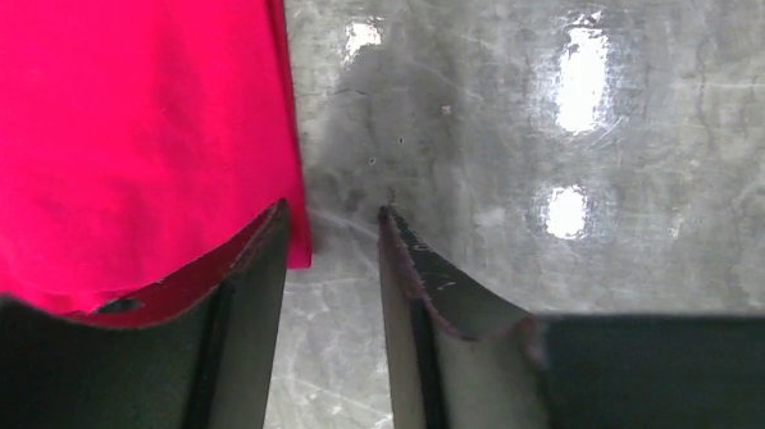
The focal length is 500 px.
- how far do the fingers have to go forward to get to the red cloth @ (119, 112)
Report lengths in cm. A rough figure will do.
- Roughly 3 centimetres
